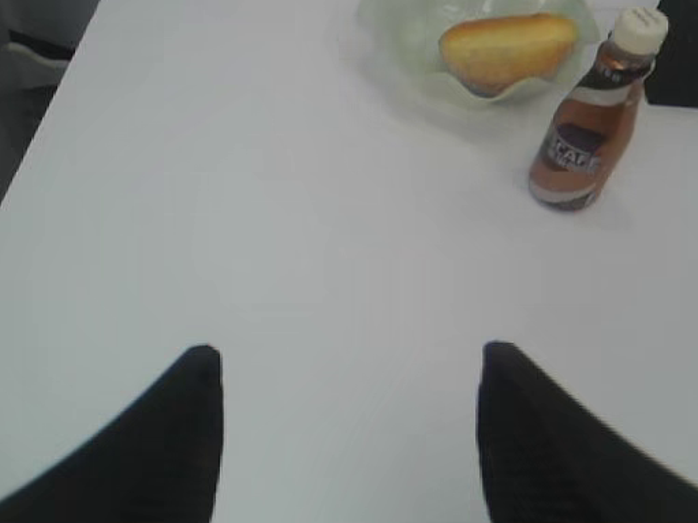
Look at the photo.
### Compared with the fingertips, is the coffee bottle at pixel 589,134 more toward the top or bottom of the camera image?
Top

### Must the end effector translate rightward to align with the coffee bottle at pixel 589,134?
Yep

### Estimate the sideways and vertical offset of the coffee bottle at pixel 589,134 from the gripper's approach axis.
173 mm right, 46 mm down

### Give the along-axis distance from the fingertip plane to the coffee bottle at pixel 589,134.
368 mm

